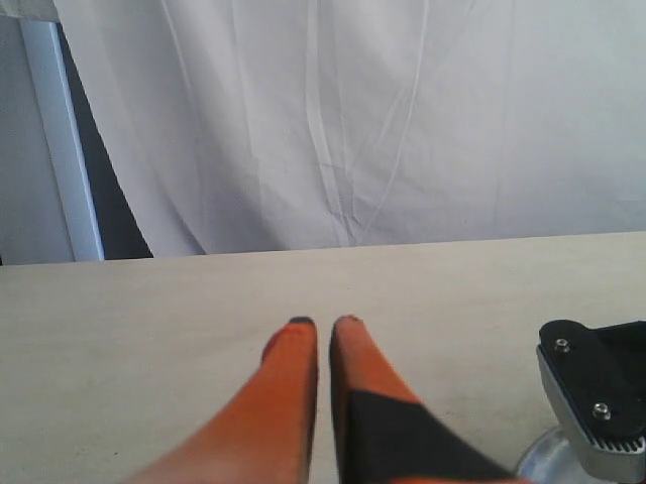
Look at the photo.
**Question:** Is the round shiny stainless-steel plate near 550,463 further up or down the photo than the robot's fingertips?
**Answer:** Down

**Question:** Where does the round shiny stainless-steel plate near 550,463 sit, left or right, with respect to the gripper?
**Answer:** Right

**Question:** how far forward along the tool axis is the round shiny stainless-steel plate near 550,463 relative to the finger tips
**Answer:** 15.6 cm

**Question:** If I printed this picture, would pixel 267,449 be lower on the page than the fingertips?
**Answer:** Yes

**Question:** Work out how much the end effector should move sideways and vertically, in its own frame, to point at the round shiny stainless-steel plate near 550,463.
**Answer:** Right 15.2 cm / down 19.9 cm

